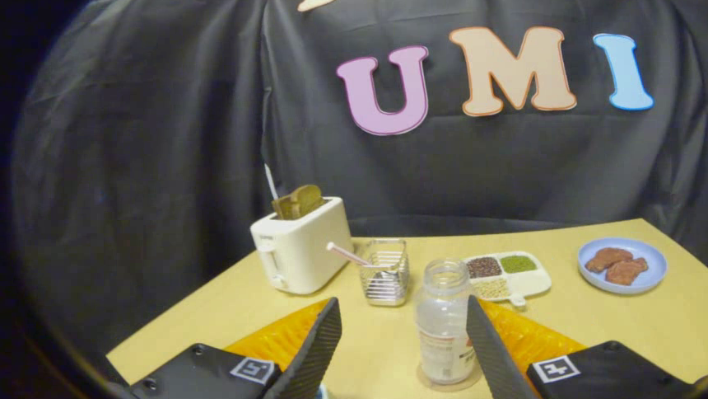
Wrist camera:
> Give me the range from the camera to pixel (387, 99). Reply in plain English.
Around 788 mm.
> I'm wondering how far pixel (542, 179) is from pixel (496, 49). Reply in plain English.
That's roughly 460 mm.
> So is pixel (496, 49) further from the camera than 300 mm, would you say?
Yes.
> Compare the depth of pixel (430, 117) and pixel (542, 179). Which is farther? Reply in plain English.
Pixel (430, 117), it's more distant.
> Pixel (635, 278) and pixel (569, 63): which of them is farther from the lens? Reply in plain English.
The farther one is pixel (569, 63).
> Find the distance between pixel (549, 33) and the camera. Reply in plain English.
Roughly 476 mm.
